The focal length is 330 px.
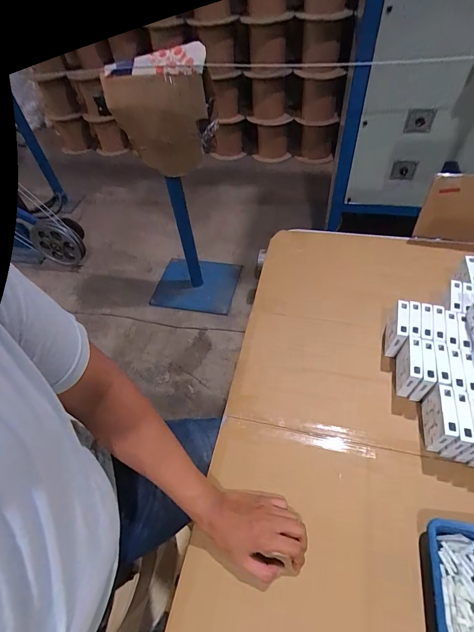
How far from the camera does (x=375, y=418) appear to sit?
62.3 centimetres

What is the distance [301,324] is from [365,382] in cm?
18.6

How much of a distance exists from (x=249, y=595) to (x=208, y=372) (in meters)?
1.059

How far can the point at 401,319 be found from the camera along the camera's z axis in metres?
0.644

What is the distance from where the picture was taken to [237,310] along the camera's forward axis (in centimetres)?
171.8

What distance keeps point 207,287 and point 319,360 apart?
1179 mm

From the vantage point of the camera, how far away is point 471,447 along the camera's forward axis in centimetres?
51.0

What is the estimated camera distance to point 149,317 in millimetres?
1761

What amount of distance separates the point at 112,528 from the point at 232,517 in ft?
0.562

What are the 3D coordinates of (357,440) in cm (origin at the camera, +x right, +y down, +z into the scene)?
(21.5, 22.1, 58.7)

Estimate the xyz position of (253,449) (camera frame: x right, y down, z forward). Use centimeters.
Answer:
(3.0, 24.8, 61.5)

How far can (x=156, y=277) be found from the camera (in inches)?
79.59

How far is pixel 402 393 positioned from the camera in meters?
0.644

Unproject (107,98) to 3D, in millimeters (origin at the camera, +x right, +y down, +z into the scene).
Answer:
(-419, -704, 1069)

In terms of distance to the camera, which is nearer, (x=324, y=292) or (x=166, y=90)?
(x=324, y=292)

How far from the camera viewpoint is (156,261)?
2041 mm

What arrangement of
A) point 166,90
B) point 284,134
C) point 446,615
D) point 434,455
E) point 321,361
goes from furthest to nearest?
point 284,134 > point 166,90 > point 321,361 > point 434,455 > point 446,615

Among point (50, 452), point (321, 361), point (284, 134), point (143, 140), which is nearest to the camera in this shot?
point (50, 452)

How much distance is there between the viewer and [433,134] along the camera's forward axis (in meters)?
1.290

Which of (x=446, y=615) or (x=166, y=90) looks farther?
(x=166, y=90)

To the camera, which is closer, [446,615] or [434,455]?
[446,615]

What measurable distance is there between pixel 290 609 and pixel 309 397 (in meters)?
0.328

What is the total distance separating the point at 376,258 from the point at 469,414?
461 millimetres
